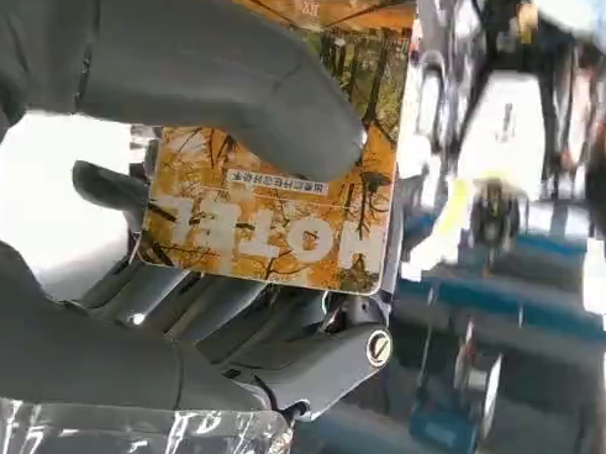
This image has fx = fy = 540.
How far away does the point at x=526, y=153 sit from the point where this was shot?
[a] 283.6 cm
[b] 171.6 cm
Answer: [b] 171.6 cm
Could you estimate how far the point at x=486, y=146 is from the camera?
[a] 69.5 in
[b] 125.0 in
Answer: [a] 69.5 in
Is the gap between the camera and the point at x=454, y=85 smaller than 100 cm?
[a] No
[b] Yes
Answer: [a] No
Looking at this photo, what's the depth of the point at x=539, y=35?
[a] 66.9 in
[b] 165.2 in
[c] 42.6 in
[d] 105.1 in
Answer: [a] 66.9 in
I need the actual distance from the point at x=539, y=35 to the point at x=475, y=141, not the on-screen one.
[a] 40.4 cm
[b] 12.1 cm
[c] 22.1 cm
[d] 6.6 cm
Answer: [a] 40.4 cm
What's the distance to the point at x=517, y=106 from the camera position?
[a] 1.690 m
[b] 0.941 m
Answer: [a] 1.690 m
